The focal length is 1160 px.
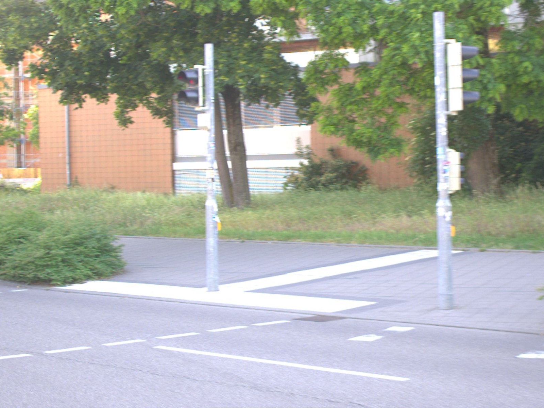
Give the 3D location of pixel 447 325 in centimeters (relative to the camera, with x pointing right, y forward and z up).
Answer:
(193, 1280, -133)

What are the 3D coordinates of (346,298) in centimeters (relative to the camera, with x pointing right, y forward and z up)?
(100, 1551, -124)

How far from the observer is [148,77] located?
28634 millimetres

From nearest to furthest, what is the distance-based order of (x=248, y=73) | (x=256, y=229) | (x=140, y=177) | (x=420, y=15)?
(x=420, y=15)
(x=248, y=73)
(x=256, y=229)
(x=140, y=177)

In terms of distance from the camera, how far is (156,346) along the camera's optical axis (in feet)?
38.2

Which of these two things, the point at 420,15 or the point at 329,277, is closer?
the point at 329,277

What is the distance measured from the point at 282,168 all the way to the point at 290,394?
32.4 meters

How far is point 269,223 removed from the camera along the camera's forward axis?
25.8 metres

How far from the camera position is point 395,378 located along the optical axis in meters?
9.50

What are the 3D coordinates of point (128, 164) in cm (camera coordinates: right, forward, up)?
(-549, 4437, 151)

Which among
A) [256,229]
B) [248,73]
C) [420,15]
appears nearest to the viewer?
[420,15]

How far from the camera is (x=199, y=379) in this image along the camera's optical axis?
9.51 metres

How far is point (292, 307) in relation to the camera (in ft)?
48.7

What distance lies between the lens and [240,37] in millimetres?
23735

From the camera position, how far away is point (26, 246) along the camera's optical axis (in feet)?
63.1

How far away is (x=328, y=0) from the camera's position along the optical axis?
857 inches

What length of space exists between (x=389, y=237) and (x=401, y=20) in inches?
160

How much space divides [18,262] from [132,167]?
2559 centimetres

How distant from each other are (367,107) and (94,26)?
695cm

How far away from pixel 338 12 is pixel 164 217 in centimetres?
875

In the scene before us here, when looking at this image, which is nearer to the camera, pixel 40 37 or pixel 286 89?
pixel 286 89

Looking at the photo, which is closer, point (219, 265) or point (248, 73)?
point (219, 265)

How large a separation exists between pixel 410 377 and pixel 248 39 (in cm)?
1505
